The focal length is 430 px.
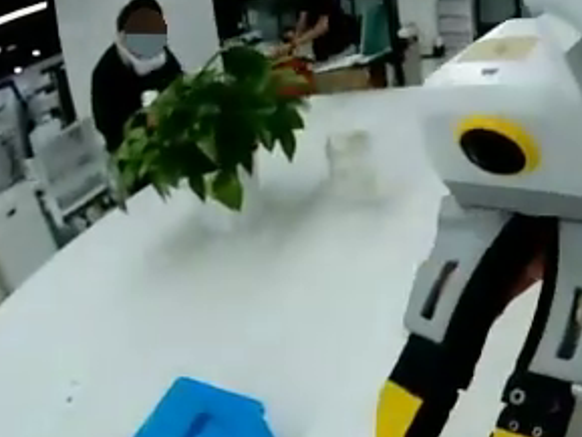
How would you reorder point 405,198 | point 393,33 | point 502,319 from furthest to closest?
point 393,33, point 405,198, point 502,319

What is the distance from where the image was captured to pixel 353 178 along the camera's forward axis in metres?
0.73

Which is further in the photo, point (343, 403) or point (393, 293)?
point (393, 293)

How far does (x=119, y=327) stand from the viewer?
0.65 metres

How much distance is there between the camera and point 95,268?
2.887ft

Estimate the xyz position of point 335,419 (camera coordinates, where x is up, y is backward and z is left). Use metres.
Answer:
(-0.198, -0.388, -0.035)

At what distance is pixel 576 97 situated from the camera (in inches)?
3.64

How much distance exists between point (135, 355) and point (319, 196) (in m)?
0.48

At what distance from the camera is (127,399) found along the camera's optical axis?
1.631 ft

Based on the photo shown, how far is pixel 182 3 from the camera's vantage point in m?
3.17

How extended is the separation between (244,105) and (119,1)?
9.486 ft

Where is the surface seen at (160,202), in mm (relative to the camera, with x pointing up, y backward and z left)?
(48, -1127, 363)

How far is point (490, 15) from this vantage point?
16.872 feet

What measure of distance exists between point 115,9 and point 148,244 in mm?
2778

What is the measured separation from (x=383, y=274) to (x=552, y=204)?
46.2 cm

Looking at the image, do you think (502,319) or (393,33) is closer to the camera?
(502,319)

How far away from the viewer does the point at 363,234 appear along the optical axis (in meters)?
0.69

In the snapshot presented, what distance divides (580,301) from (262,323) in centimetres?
47.4

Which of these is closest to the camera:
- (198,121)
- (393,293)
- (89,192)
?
(393,293)

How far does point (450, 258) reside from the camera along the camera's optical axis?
16.3 centimetres

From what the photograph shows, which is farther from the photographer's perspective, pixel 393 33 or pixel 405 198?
pixel 393 33

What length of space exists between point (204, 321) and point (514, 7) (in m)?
6.18

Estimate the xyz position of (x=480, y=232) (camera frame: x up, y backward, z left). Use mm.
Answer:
(-5, -156, -75)
